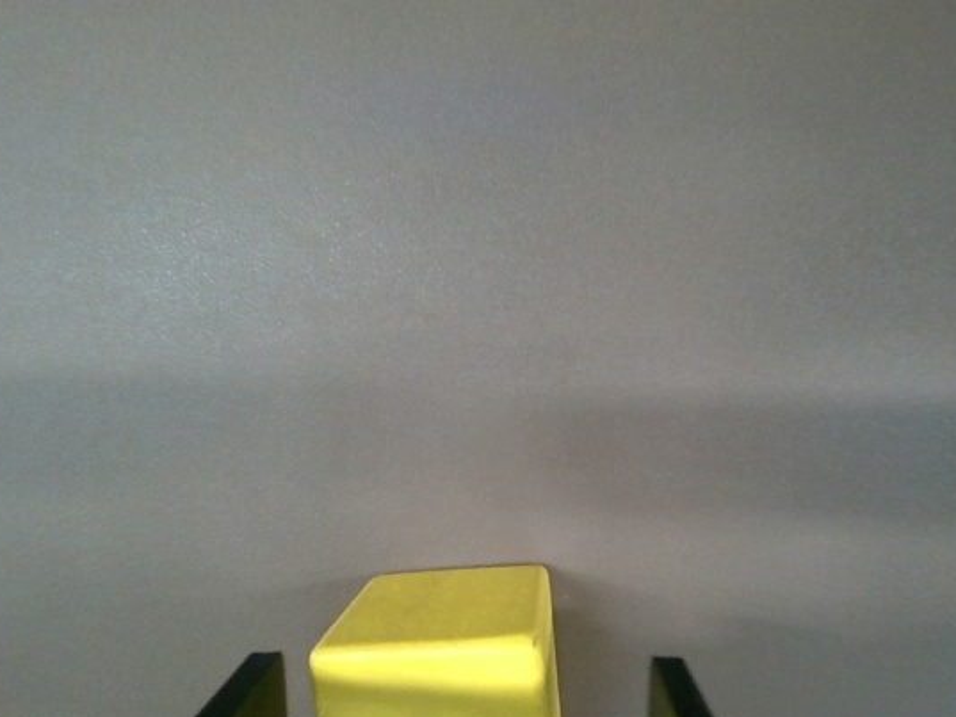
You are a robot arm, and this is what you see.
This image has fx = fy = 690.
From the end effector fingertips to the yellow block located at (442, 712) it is 0.022 meters.
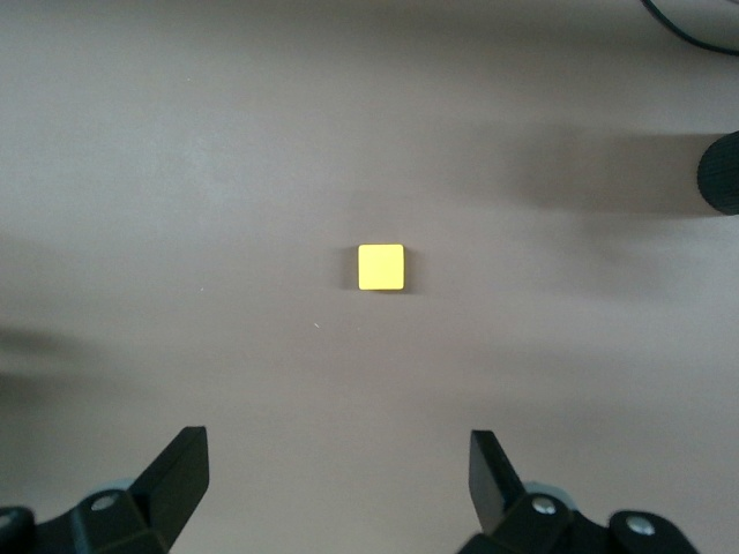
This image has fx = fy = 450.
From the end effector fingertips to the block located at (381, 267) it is 0.343 meters.
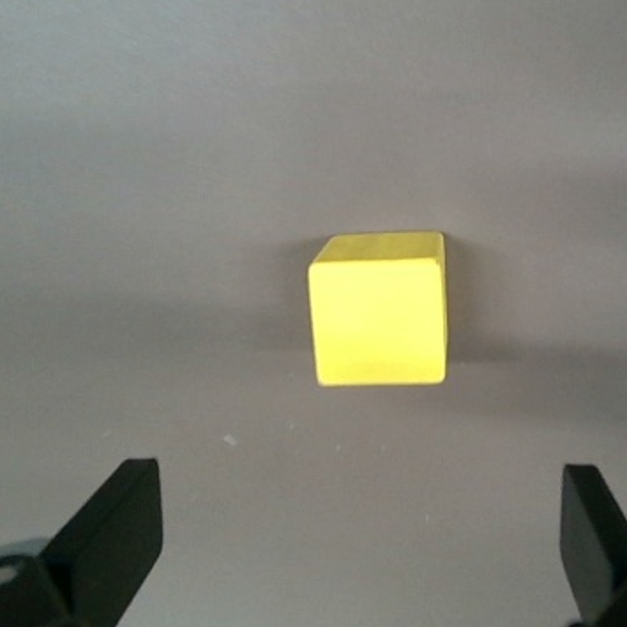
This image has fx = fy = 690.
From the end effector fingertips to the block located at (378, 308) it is 0.097 meters.
